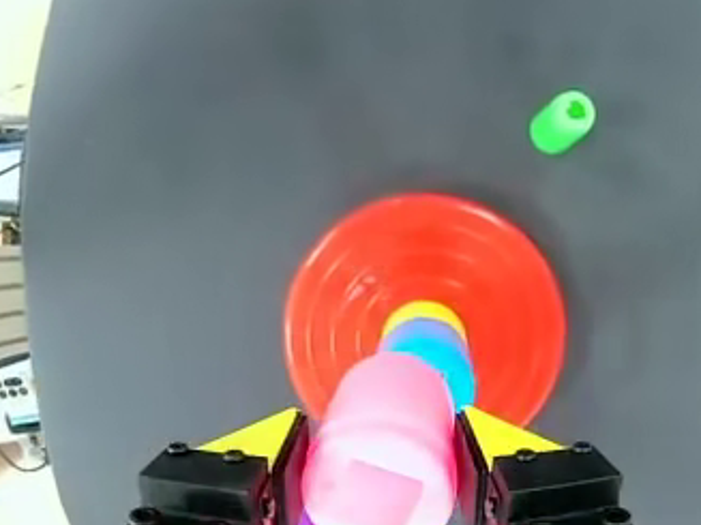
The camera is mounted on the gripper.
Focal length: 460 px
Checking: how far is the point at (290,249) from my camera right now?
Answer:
The point at (290,249) is at a depth of 0.291 metres.
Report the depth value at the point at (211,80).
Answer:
From the viewpoint of this photo, the point at (211,80) is 0.299 metres away.
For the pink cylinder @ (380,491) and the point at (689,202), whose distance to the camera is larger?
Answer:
For the pink cylinder @ (380,491) versus the point at (689,202), the deeper object is the point at (689,202).
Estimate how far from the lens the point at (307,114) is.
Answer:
The camera sees the point at (307,114) at a depth of 0.287 metres.
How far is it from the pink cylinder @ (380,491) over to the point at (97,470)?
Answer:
As the crow flies, the pink cylinder @ (380,491) to the point at (97,470) is 0.378 metres.
